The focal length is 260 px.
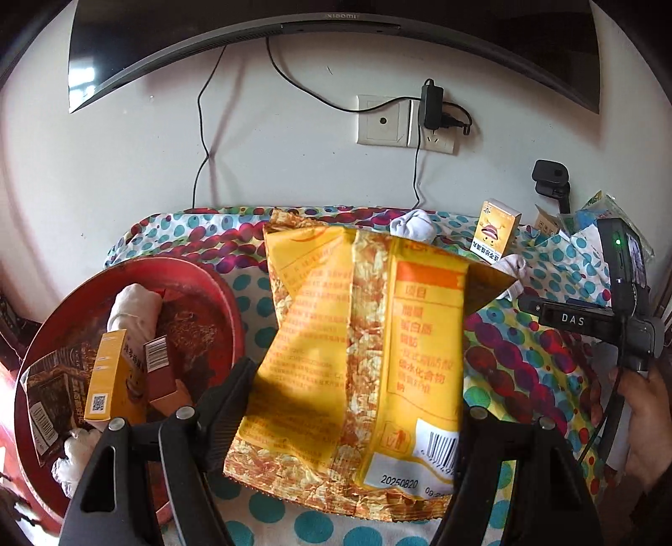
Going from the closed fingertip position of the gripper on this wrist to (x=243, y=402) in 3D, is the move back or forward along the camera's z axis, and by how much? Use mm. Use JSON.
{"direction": "back", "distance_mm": 43}

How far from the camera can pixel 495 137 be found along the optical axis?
335 millimetres

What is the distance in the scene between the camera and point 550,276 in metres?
0.298

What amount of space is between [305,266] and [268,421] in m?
0.063

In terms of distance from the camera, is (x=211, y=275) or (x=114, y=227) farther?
(x=114, y=227)

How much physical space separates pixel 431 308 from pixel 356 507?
2.93 inches

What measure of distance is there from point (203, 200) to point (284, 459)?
0.479m

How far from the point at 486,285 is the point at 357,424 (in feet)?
0.209

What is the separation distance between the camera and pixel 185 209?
0.444 metres

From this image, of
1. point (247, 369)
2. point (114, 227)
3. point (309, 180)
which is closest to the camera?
point (247, 369)

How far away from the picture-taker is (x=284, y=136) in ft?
1.191

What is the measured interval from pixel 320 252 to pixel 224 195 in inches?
16.54

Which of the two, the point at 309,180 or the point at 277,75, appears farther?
the point at 309,180

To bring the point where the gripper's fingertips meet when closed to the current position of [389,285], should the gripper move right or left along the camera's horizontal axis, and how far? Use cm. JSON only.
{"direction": "right", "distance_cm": 1.7}

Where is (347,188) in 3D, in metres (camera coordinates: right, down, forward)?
(0.026, -0.177, 0.425)

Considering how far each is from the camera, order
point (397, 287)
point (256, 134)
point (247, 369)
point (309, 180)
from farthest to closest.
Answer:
1. point (309, 180)
2. point (256, 134)
3. point (247, 369)
4. point (397, 287)

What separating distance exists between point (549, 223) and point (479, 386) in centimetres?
46.4

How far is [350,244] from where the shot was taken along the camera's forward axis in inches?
3.24

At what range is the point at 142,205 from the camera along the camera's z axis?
0.426 metres

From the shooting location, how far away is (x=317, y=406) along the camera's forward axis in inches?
3.37

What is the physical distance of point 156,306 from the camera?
0.225 m

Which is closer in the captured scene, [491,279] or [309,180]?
[491,279]

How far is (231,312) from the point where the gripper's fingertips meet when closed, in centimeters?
10.9

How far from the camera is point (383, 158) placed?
38.6cm

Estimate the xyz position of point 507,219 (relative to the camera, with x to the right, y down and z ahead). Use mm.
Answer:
(222, -89, 264)

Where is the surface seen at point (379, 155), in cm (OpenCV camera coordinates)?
(8.0, -22.3, 38.4)

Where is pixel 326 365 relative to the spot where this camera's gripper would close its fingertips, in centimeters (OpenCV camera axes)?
(-0.2, -0.9, -4.5)
